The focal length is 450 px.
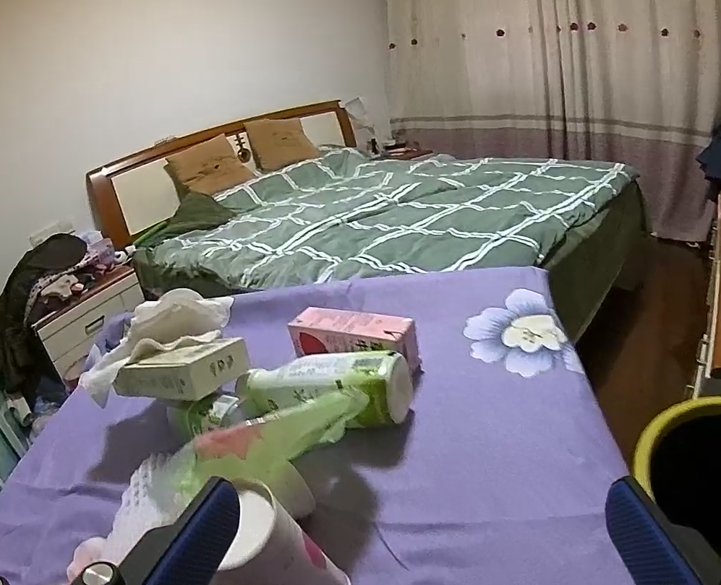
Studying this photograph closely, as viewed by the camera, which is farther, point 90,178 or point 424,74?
point 424,74

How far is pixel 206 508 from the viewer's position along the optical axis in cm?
10.1

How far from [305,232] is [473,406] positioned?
1188 millimetres

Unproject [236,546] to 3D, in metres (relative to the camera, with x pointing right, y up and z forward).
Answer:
(-0.059, -0.110, 0.170)

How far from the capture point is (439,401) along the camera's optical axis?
35.5cm

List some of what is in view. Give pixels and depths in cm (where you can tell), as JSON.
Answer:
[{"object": "pale green box", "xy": [180, 370], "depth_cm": 31.9}, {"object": "pink carton", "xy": [353, 334], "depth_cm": 39.0}, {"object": "green plastic bag", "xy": [274, 442], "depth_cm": 23.0}, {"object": "green-white bottle", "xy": [339, 384]}]

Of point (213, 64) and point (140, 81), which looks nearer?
point (140, 81)

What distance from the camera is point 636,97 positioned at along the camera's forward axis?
225.7 centimetres

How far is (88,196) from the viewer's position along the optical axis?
2074 millimetres

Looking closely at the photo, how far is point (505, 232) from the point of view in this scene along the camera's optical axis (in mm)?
1157

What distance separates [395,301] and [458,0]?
3.276 m

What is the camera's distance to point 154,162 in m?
2.256

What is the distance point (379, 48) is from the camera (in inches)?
130.94

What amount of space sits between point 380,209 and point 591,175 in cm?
95.1

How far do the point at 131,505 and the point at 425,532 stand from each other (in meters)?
0.227

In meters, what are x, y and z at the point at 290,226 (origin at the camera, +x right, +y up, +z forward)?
(-0.262, 0.248, 1.634)

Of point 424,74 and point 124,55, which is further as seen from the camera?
point 424,74

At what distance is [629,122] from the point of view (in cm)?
234.6
